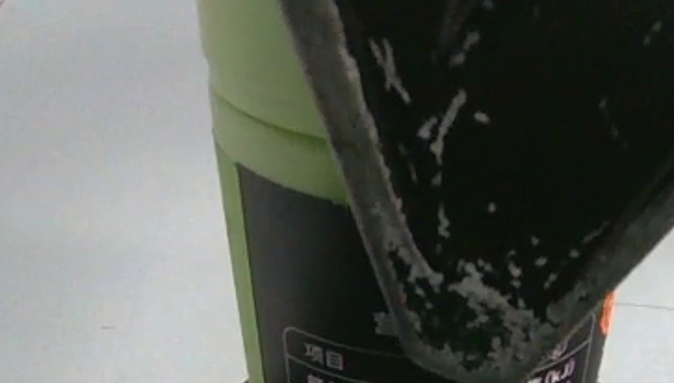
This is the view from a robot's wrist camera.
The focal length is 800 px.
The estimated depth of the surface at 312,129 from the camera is 7 cm.
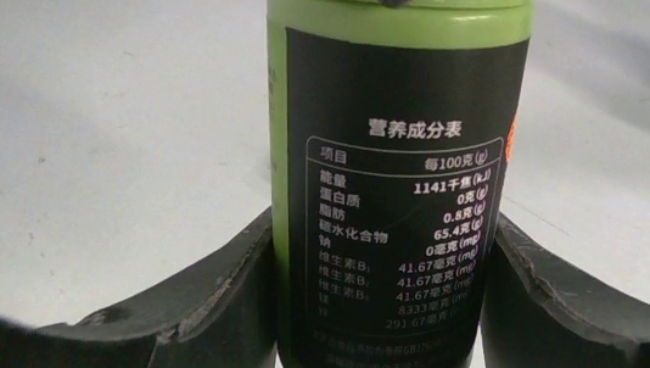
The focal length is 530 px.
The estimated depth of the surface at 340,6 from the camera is 8 cm.
